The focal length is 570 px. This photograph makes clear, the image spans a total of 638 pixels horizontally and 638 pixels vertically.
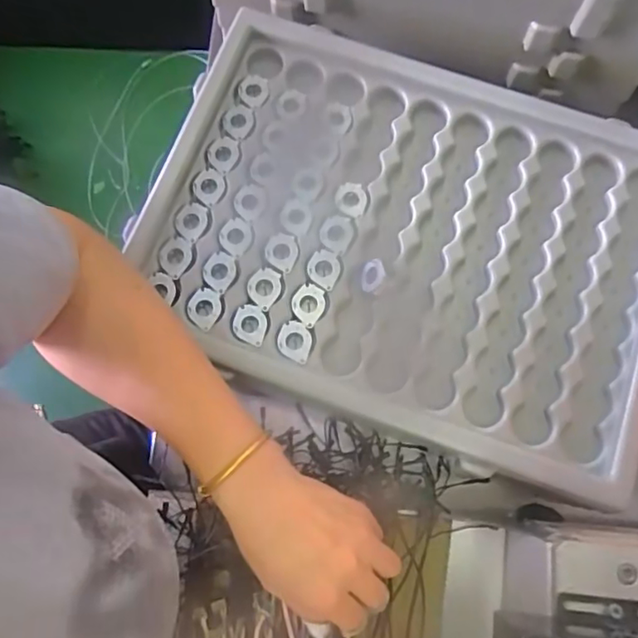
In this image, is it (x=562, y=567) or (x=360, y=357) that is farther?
(x=360, y=357)

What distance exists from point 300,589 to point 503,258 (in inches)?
10.60

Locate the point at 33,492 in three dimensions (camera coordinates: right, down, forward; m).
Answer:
(-0.110, 0.067, 0.227)

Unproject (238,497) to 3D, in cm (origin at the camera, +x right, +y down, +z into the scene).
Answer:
(-4.7, 10.5, 33.8)

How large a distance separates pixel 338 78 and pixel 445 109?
0.307 feet

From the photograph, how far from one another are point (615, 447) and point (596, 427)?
19 millimetres

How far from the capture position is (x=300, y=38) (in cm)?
48.1

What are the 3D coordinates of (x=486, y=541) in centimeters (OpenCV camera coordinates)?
(12.1, 16.0, 40.5)

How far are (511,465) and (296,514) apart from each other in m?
0.15

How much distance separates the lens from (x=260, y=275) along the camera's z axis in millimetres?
429

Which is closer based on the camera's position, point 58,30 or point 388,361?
point 388,361

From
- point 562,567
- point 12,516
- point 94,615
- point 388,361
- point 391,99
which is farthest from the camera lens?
point 391,99

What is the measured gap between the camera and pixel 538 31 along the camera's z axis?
1.533ft

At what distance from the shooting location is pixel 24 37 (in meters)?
0.90

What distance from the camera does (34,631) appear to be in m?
0.22

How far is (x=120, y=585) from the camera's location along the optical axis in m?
0.26

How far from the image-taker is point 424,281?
433 mm

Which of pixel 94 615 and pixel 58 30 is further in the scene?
pixel 58 30

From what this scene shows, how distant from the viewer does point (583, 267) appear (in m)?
0.43

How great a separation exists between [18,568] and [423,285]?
1.018 feet

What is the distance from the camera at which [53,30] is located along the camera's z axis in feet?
2.97

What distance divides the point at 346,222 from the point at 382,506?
0.708 feet

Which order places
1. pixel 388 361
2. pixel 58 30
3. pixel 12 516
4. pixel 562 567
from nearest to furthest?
pixel 12 516
pixel 562 567
pixel 388 361
pixel 58 30
